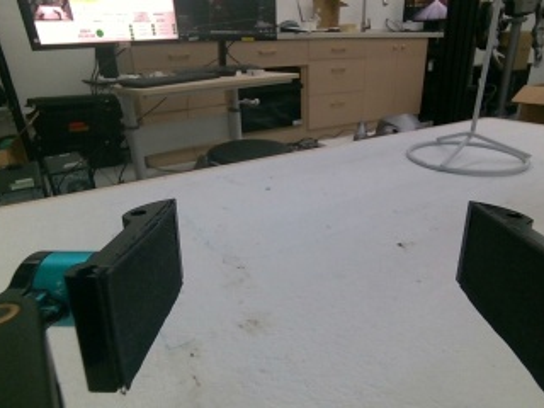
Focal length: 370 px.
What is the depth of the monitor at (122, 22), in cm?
141.4
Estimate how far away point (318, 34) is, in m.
2.251
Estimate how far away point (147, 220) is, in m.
0.085
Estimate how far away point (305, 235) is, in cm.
27.9
